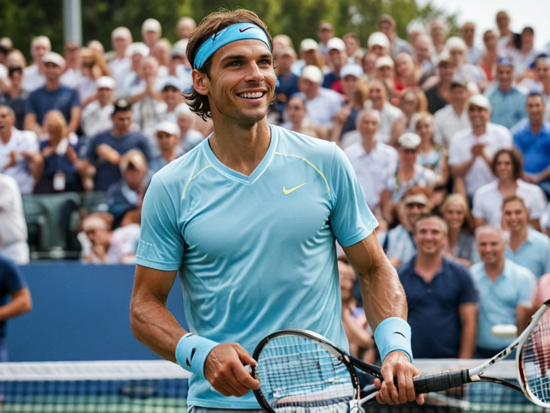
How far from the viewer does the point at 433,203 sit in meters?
9.48

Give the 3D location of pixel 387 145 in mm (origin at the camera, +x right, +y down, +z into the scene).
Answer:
(1101, -591, 9824)

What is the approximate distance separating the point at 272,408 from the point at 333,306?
41 centimetres

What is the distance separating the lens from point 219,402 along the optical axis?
3.31 metres

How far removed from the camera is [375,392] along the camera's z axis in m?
3.13

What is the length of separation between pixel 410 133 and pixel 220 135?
6402 mm

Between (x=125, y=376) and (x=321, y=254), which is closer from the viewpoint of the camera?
(x=321, y=254)

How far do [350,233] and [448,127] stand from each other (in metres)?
7.38

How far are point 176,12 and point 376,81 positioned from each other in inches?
927

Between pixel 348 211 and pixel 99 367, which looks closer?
pixel 348 211

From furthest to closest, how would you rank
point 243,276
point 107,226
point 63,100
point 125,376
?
point 63,100 → point 107,226 → point 125,376 → point 243,276

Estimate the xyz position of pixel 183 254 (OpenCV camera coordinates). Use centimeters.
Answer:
(-31, 16, 338)

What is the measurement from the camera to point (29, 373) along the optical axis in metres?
7.10

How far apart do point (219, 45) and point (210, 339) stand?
0.97 metres

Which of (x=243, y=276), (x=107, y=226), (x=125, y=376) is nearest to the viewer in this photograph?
(x=243, y=276)

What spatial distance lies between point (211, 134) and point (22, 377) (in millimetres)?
4081

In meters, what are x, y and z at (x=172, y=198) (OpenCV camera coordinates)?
(-0.34, -0.03, 3.34)

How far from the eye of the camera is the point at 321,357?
3342 mm

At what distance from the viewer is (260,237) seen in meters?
3.25

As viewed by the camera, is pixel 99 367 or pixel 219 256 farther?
pixel 99 367

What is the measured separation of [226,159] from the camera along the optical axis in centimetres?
339

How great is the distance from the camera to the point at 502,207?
852cm

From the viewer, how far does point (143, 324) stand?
3.31 m
